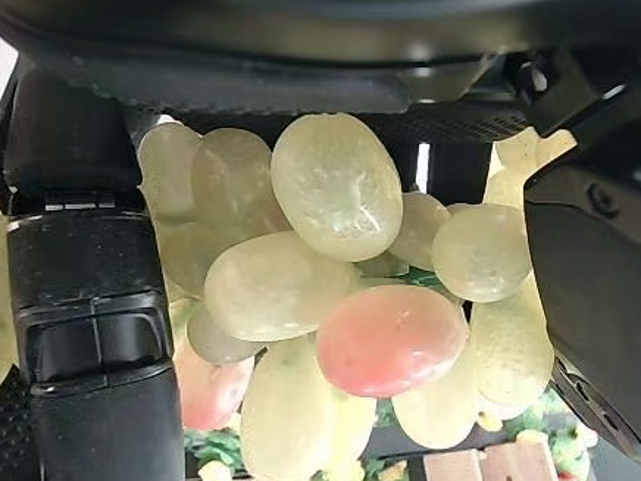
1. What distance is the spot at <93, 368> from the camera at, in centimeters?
7.7 centimeters
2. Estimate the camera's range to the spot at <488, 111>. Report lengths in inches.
3.1 inches
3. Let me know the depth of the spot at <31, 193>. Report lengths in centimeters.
8.1 centimeters
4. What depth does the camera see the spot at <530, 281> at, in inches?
3.5 inches
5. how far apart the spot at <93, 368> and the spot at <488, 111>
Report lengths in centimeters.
8.0 centimeters
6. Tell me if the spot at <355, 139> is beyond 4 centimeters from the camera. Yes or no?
yes
